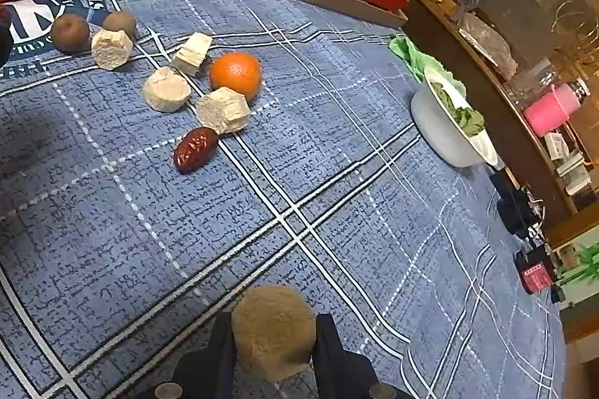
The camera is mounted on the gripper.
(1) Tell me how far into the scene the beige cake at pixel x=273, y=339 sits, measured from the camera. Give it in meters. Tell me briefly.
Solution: The distance between the lens and the beige cake at pixel x=273, y=339 is 0.101m.
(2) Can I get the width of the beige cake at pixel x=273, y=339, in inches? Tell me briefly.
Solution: The breadth of the beige cake at pixel x=273, y=339 is about 1.0in.
